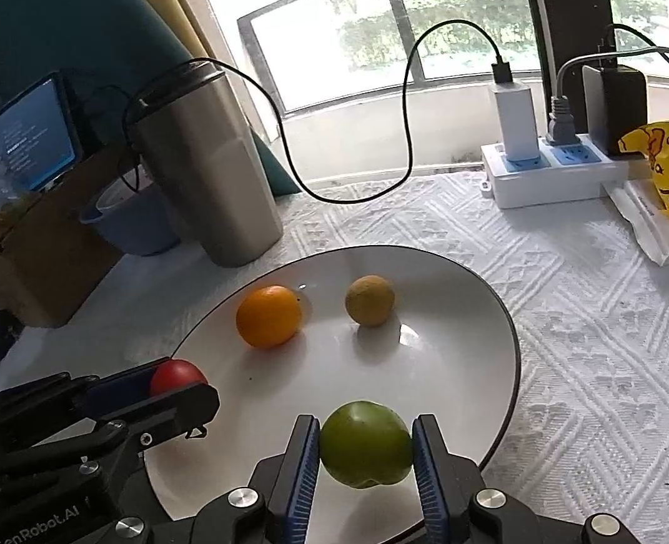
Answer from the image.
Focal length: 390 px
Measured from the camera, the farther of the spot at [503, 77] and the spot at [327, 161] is the spot at [327, 161].
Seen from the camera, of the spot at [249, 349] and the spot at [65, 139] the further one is the spot at [65, 139].
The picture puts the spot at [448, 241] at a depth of 25.1cm.
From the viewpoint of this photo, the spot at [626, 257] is 18.0cm away.
